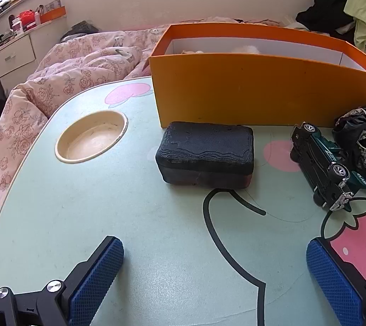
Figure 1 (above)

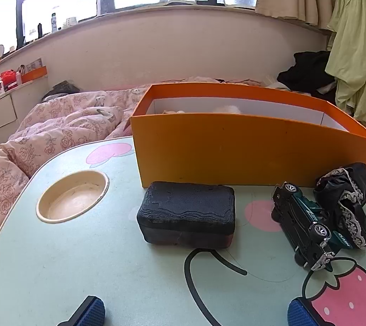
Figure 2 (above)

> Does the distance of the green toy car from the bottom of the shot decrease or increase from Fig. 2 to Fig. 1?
Increase.
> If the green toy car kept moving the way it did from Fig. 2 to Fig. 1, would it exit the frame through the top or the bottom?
The top.
